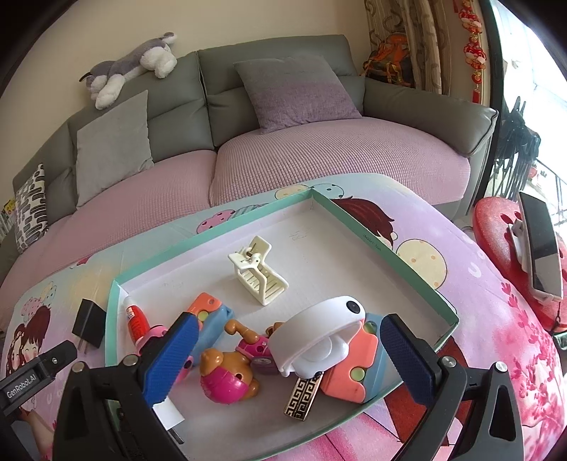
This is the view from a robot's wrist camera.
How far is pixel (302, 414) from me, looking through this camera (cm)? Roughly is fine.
About 11 centimetres

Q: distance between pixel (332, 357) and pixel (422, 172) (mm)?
About 532 millimetres

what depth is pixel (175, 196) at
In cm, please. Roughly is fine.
About 44 centimetres

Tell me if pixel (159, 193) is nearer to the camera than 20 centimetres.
No

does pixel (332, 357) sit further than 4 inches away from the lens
Yes

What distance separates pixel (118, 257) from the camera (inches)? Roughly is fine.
About 11 inches

